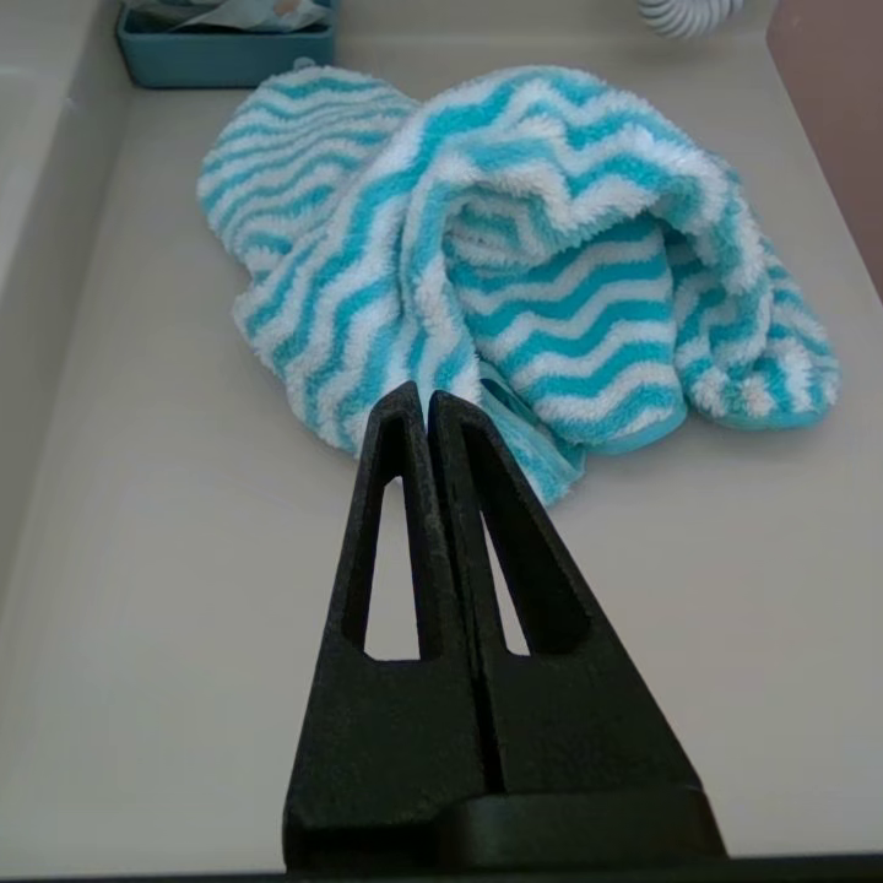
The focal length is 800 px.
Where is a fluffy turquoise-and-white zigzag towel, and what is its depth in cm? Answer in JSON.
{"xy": [496, 259], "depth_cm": 28.2}
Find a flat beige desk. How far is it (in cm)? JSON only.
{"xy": [177, 588], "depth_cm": 28.9}
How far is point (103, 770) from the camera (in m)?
0.257
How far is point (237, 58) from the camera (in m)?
0.398
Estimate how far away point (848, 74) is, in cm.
44.9
